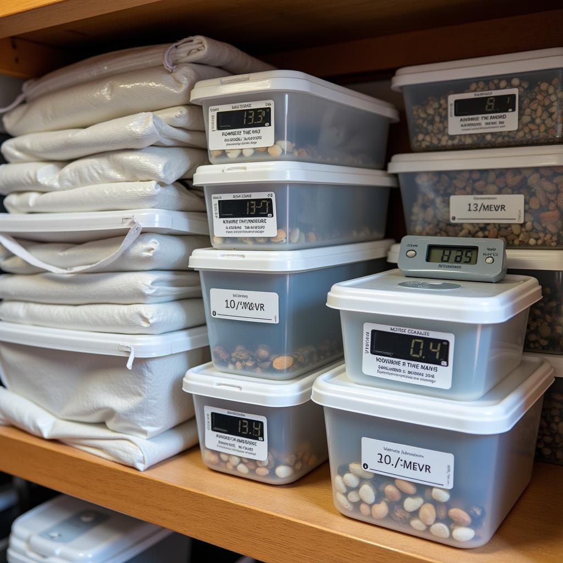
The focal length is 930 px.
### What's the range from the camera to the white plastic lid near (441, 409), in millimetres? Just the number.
825

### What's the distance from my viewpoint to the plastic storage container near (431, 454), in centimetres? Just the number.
83.6

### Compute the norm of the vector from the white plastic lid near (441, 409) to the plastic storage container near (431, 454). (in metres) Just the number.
0.044

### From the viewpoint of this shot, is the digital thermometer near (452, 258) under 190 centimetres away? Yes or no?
Yes

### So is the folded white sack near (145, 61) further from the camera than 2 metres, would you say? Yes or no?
No

